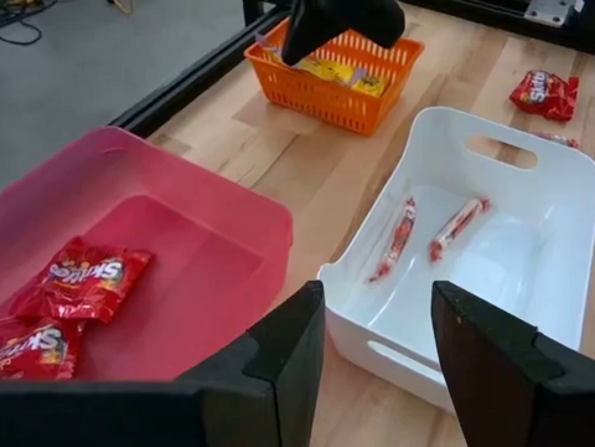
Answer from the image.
In standard image coordinates, is the x value of the pink bin seen at (114, 191) less than half the image width?
Options: no | yes
=> yes
If the camera swivels sideways, in which direction, right or left, does the white bin seen at (517, 260) get centred before it is lost?
Options: left | right
=> right
Annotating this image, I draw a line starting at the shiny red packet seen at (544, 94) and ending at the gripper. Does it head left or right?
Options: right | left
=> left
